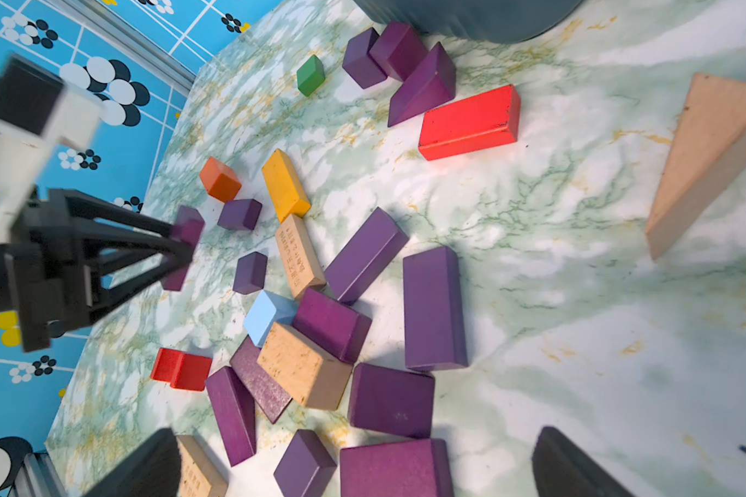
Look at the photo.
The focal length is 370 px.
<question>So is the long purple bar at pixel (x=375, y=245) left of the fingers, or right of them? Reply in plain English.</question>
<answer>Should be right.</answer>
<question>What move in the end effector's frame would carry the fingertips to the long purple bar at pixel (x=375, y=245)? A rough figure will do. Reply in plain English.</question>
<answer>The gripper should go 2 cm right, 2 cm down and 15 cm forward.</answer>
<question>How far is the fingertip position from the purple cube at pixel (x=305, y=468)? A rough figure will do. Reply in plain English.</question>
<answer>Estimated at 13 cm.</answer>
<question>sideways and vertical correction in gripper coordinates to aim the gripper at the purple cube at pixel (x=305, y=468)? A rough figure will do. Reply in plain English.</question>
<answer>The sideways and vertical offset from the gripper's axis to the purple cube at pixel (x=305, y=468) is 2 cm left and 11 cm down.</answer>
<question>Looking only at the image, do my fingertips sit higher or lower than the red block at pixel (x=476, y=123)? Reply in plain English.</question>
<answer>In the image, the fingertips appear lower than the red block at pixel (x=476, y=123).</answer>
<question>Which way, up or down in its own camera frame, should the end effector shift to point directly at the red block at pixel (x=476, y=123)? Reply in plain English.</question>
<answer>Up, in its own frame.</answer>
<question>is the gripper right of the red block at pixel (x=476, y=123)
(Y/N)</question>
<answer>N</answer>
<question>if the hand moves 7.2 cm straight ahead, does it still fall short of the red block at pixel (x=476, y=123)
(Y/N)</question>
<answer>Y</answer>
